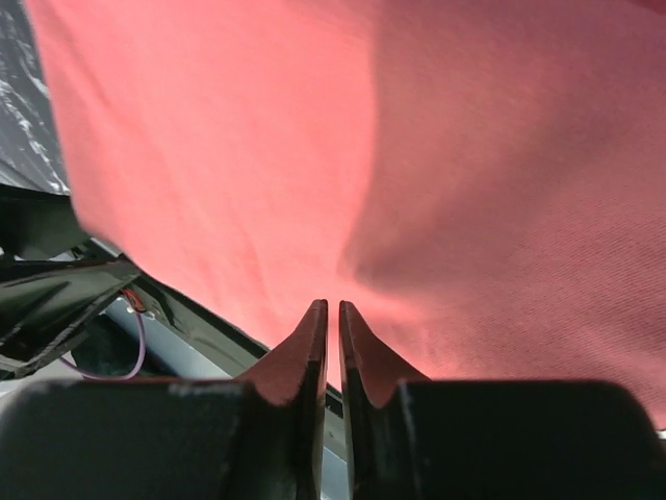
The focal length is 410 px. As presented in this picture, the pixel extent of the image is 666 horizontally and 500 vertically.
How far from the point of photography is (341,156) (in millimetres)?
114

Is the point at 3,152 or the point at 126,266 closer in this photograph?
the point at 126,266

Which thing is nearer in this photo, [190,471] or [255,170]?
[190,471]

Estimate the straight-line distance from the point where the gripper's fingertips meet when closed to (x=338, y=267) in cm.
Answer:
1.5

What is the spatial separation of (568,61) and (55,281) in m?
0.245

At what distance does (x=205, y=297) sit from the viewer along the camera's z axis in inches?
8.97

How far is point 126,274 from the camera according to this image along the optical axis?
239 mm

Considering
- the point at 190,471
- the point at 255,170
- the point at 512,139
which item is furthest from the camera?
the point at 255,170

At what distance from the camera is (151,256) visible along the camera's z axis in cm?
22.9

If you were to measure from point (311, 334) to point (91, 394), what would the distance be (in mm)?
75

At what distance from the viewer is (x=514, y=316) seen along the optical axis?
0.120 metres

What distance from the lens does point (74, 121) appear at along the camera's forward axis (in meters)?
0.178

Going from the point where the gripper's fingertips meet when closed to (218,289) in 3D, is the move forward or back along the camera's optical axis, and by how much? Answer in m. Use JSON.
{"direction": "forward", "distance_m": 0.068}

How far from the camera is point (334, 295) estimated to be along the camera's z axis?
0.540ft

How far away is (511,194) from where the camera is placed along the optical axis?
9.5 cm

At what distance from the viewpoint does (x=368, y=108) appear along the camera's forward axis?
0.099m

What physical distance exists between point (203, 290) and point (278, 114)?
13.6cm

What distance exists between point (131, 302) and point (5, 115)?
234 millimetres

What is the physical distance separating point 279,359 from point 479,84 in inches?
2.83

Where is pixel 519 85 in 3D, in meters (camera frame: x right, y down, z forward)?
(0.036, -0.033, 0.080)

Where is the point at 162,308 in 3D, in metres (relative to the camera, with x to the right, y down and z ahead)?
(-0.196, 0.061, 0.456)

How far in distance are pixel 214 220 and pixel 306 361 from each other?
0.113m

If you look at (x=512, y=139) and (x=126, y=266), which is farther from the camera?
(x=126, y=266)

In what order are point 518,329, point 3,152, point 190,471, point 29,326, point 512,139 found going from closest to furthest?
point 190,471 → point 512,139 → point 518,329 → point 29,326 → point 3,152

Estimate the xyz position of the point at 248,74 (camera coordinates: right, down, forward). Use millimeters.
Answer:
(-25, -51, 114)

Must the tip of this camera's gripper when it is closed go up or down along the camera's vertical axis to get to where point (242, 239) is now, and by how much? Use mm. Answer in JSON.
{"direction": "up", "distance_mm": 26}

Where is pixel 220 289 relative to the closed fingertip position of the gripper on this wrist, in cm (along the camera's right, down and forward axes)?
(-6.0, -0.1, 6.7)
